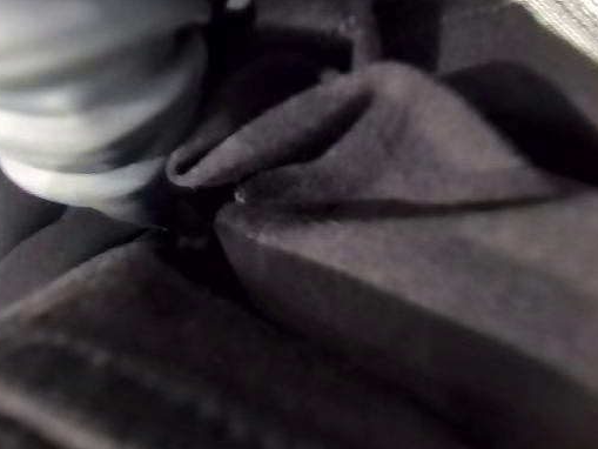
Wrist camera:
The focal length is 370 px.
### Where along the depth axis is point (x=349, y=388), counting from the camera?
~0.049 m

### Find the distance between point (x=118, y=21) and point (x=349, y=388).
~0.057 m

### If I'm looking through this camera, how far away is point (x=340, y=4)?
~0.061 m

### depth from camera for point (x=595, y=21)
~0.361 m

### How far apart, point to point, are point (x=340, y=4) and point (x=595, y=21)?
~0.427 m

